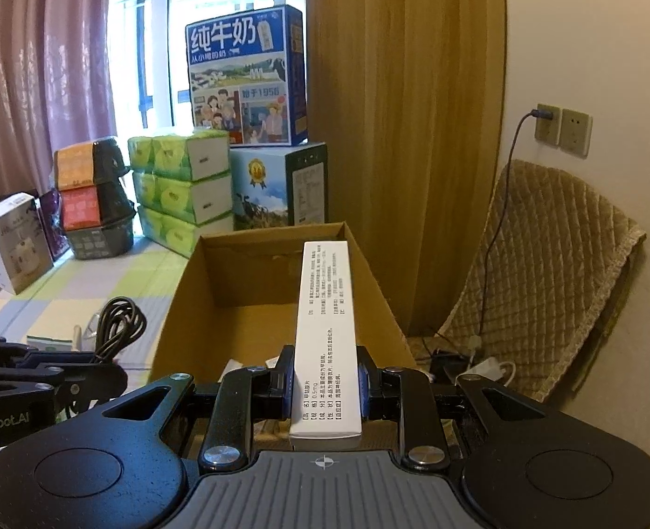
Camera distance of pixel <346, 377>?
A) 11.3 centimeters
B) 6.9 centimeters
C) 18.5 centimeters
A)
Depth estimate for pixel <176, 268>, please.
A) 432.6 centimeters
B) 122.4 centimeters
C) 65.1 centimeters
D) 230.1 centimeters
C)
depth of pixel <407, 348>
A) 39.2 centimeters
B) 27.0 centimeters
B)
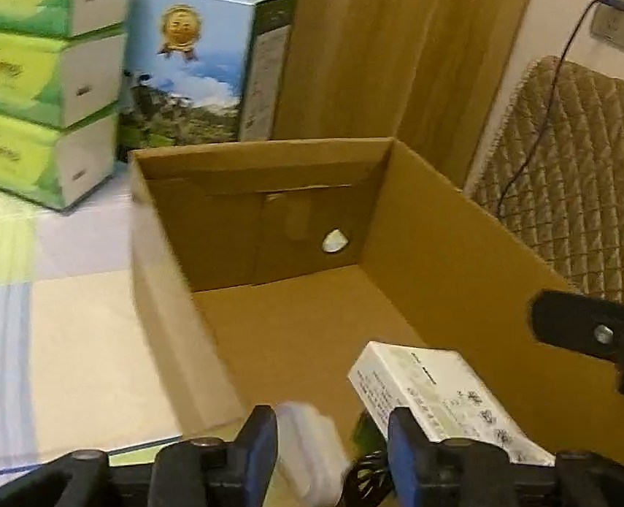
Camera distance of pixel <417, 174>?
A) 20.3 centimeters
B) 41.4 centimeters
B)
Depth estimate for pixel <106, 314>, please.
A) 21.8 centimeters
B) 39.5 centimeters
C) 71.7 centimeters
B)
depth of pixel <376, 255>
A) 47.8 centimeters
B) 100.9 centimeters
C) 22.7 centimeters
D) 213.0 centimeters
A)
